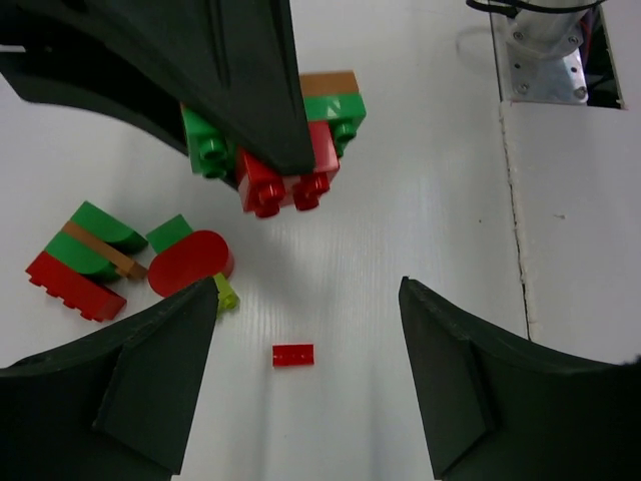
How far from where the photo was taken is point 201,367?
136 millimetres

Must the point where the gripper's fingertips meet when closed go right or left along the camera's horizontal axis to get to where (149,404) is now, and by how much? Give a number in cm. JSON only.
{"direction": "left", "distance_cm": 3.6}

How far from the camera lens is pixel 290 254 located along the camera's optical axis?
33.3 cm

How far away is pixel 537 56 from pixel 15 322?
1.745ft

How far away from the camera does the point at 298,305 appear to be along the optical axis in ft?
1.055

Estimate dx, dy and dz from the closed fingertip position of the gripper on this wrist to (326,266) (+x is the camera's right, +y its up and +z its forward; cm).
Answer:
(0.8, -0.3, 18.3)

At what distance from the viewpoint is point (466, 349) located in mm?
84

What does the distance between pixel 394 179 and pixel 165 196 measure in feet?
0.668

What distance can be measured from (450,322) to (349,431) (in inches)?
9.18

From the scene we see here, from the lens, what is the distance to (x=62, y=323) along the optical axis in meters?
0.305

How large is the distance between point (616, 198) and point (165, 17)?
0.405m

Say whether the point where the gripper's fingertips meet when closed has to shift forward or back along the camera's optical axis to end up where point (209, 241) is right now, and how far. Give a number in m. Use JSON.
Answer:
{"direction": "forward", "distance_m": 0.152}

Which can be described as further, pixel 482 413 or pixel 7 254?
pixel 7 254

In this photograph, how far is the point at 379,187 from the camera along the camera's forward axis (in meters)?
0.357

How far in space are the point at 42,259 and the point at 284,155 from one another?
260 millimetres

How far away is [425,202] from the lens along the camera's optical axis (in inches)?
13.98

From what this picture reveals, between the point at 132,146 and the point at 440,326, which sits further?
the point at 132,146

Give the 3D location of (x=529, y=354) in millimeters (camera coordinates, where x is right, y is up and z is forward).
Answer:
(41, -22, 77)

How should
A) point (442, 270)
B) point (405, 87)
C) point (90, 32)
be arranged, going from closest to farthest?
point (90, 32) → point (442, 270) → point (405, 87)

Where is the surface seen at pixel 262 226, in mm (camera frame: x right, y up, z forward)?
(-53, 12, 339)

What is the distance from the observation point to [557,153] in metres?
0.375

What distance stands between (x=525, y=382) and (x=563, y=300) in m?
0.325

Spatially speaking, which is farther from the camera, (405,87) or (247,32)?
(405,87)

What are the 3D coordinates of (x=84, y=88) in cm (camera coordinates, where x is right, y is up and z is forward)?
(-9.5, 6.0, 15.4)

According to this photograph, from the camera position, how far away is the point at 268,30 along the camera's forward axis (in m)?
0.129

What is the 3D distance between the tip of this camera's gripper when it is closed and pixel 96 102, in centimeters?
11.6

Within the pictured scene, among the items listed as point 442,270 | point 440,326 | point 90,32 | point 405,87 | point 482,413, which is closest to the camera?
point 482,413
